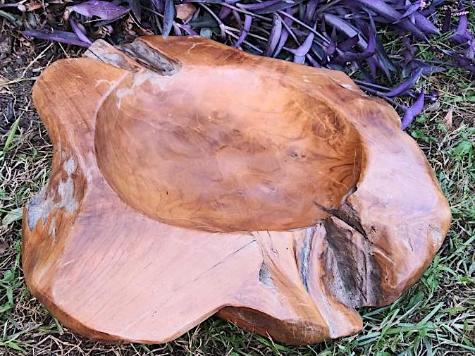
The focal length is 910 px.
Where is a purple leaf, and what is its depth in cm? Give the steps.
Pixel: (56, 37)
Opposite edges: (22, 31), (89, 44)
Apparent span = sqrt((89 - 22)**2 + (44 - 31)**2) = 68 px
True span ~ 10.7 cm
Depth = focal length * true span / apparent span = 910 * 10.7 / 68 = 143.2 cm
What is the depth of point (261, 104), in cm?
130.0
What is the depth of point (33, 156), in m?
1.408
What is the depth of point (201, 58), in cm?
127.7
